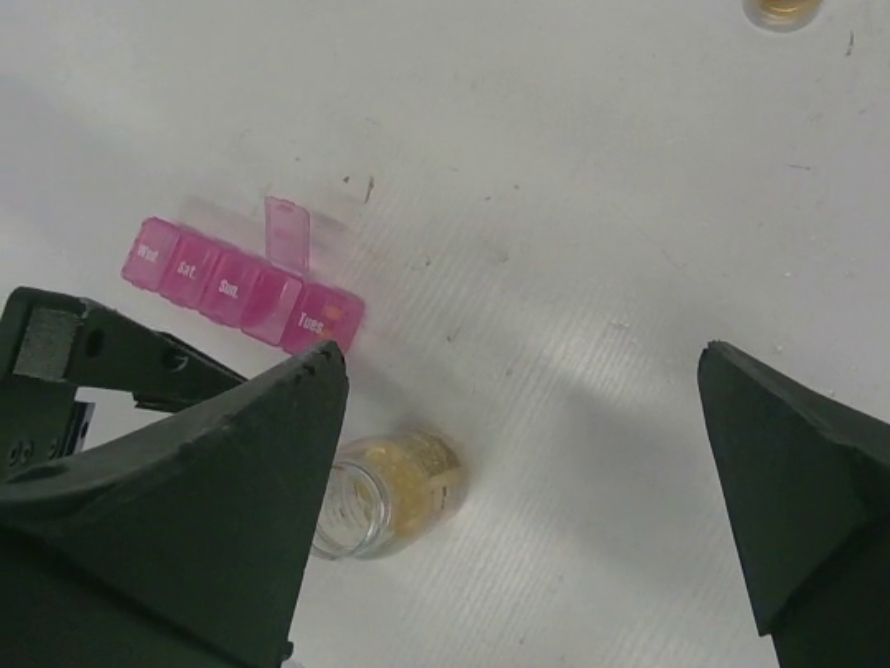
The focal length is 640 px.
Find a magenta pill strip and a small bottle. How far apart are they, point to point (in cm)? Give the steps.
Magenta pill strip: pixel (266, 297), depth ~ 34.3 cm
Small bottle: pixel (398, 485), depth ~ 25.8 cm
Gap across the image ~ 11.5 cm
Depth gap = 34.3 - 25.8 = 8.5 cm
Straight-line distance = sqrt(gap across the image**2 + depth gap**2) = sqrt(11.5**2 + 8.5**2) = 14.3 cm
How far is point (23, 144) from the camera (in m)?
0.42
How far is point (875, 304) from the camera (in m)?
0.30
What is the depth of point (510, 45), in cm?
36.1
